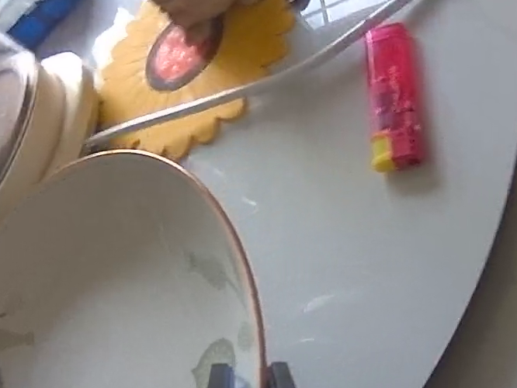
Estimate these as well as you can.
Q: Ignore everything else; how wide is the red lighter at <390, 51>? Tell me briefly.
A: I'd estimate 25 millimetres.
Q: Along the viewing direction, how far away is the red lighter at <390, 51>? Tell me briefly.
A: I'd estimate 276 millimetres.
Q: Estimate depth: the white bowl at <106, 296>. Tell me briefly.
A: 198 millimetres.
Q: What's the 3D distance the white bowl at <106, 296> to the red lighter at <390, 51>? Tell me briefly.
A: Just about 187 millimetres.
